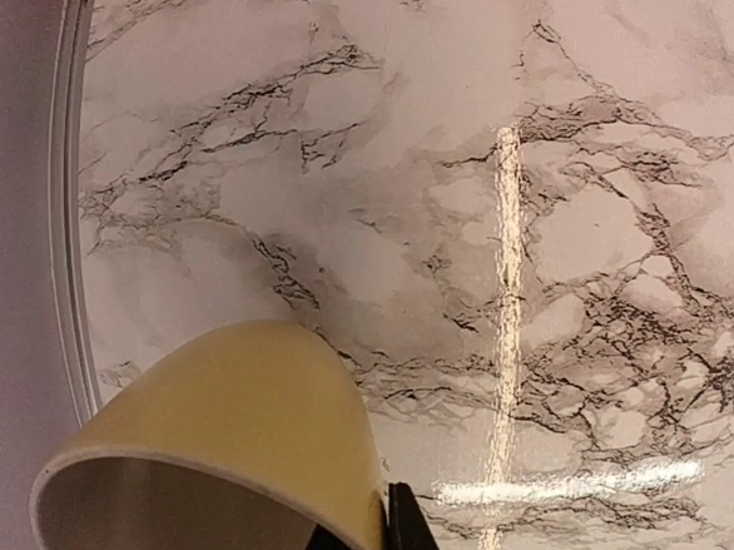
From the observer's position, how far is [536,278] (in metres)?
0.17

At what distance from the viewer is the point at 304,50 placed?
6.90 inches

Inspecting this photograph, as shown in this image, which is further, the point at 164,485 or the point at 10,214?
the point at 10,214

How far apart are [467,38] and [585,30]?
2.26 inches

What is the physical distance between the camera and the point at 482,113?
0.17 meters

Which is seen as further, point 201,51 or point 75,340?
point 75,340

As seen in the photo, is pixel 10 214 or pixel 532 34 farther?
pixel 10 214

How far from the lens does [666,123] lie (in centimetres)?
15.4

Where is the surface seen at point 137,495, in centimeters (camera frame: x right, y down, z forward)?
(-6.6, 6.3, 9.7)

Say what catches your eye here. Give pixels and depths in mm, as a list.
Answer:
- mug (223, 411): 75 mm

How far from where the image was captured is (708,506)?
0.553 ft

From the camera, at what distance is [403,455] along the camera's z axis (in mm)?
190

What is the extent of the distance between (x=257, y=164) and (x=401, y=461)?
15.6cm

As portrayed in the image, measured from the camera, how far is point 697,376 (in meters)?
0.16

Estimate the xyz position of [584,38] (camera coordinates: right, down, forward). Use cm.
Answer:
(9.9, -10.9, 15.6)

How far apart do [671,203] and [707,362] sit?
0.273 feet

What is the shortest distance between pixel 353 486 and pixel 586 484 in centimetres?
16.7

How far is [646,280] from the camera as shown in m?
0.16
